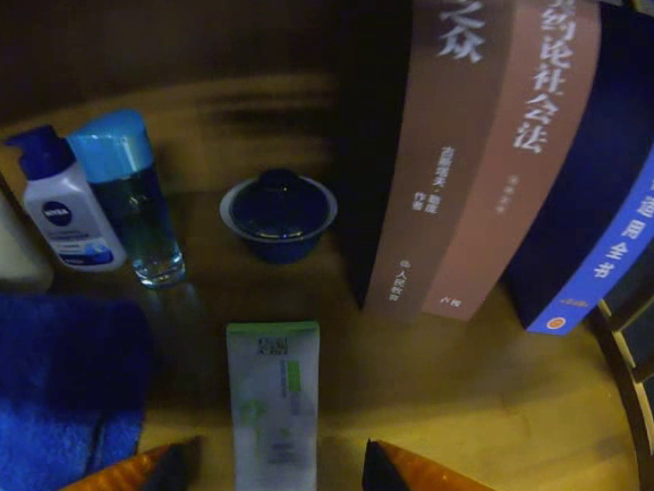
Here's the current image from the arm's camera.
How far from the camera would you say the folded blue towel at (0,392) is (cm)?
11.5 centimetres
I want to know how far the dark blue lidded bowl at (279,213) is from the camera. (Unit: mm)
246 millimetres
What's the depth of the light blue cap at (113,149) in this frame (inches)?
6.7 inches
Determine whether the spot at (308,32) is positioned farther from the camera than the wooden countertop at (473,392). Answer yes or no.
Yes
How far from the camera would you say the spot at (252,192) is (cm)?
25.8 centimetres
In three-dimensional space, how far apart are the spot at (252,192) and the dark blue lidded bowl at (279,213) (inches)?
1.2 inches
